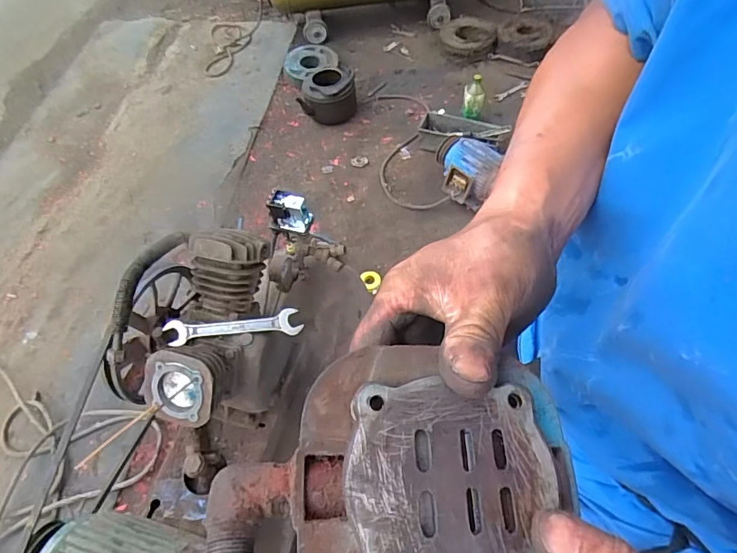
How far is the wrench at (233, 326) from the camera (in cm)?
79.6
